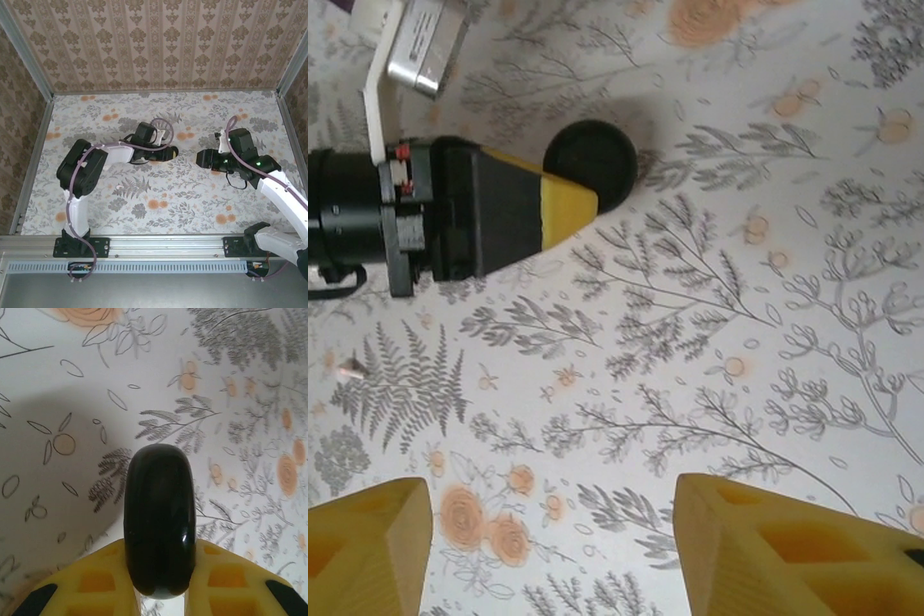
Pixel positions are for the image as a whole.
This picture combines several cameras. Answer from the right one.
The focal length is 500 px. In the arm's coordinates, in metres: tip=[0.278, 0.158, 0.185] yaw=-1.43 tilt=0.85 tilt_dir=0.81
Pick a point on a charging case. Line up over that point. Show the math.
Charging case: at (590, 163)
Going straight down, the gripper lands at: (762, 439)
Offset right in the picture ~ -0.060 m
Offset up in the picture ~ 0.138 m
Picture right, in the arm's axes = (cos(yaw), sin(yaw)) = (cos(-1.43), sin(-1.43)) = (0.140, -0.990)
Picture up, in the arm's axes = (-sin(yaw), cos(yaw)) = (0.990, 0.140)
Move = offset right * picture right + offset up * picture up = -0.060 * (0.140, -0.990) + 0.138 * (0.990, 0.140) = (0.128, 0.079) m
Goal = tip + move = (0.278, 0.158) + (0.128, 0.079) = (0.406, 0.237) m
Length of the move = sqrt(0.128**2 + 0.079**2) = 0.150 m
Lined up before moving (within 0.02 m)? 0.150 >= 0.02, so no
